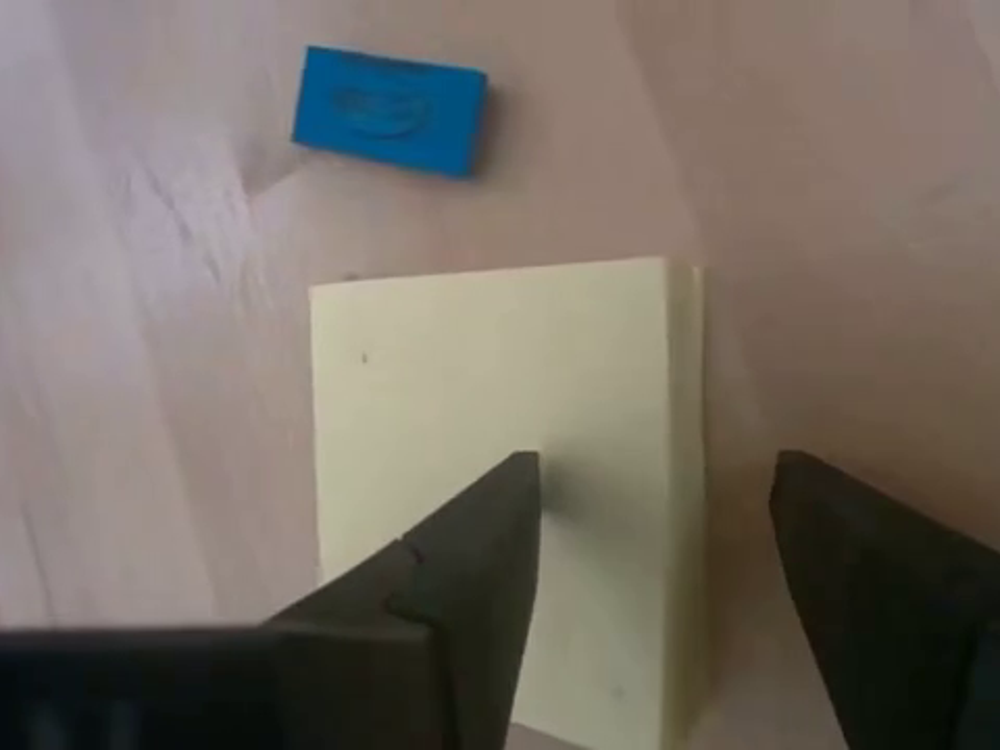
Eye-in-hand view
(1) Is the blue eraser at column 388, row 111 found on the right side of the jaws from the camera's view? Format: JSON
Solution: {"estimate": false}
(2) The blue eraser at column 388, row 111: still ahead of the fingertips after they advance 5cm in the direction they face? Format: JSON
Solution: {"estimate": false}
